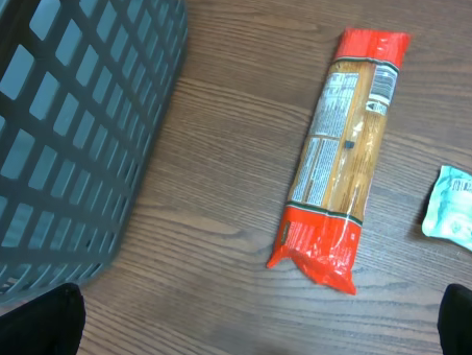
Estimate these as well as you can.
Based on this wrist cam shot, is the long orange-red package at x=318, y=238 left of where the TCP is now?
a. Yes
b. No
b.
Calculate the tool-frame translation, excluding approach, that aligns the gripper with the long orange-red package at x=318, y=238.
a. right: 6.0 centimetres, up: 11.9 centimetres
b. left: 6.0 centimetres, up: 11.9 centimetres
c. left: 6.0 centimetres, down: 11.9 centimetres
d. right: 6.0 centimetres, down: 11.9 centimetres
d.
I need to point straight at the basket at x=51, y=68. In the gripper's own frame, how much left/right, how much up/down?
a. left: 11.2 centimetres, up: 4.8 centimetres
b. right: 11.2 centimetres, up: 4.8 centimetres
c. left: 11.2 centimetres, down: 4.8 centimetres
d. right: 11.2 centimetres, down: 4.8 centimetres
a.
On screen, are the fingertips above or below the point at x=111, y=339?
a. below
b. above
b.
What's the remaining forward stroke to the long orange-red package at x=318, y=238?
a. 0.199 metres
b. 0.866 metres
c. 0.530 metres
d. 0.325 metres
a.
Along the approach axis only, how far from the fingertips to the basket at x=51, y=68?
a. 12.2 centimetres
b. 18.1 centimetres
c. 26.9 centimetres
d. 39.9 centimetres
a.
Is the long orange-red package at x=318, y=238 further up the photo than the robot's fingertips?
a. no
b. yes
b.
